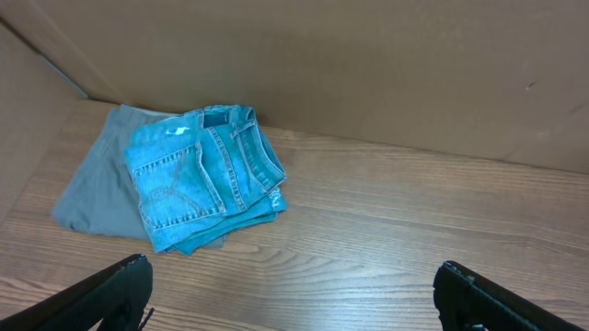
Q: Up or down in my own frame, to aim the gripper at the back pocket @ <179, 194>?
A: In gripper coordinates, pointing straight at the back pocket @ <179, 194> requires the gripper to move down.
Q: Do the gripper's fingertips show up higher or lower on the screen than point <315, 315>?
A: In the image, the gripper's fingertips appear higher than point <315, 315>.
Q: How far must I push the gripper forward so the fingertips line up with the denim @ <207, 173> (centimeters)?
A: 36.8 centimeters ahead.
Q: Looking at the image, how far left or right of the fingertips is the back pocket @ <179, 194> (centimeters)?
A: For the back pocket @ <179, 194>: 19.3 centimeters to the left.
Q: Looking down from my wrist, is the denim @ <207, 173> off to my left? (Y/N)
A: Y
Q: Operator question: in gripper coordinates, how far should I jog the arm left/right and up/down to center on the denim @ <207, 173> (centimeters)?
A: The in-plane displacement from the gripper axis to the denim @ <207, 173> amounts to 14.7 centimeters to the left and 15.6 centimeters down.
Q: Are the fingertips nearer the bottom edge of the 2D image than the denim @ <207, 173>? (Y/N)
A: Y.
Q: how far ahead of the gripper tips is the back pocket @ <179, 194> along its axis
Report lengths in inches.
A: About 13.7 inches along the axis.
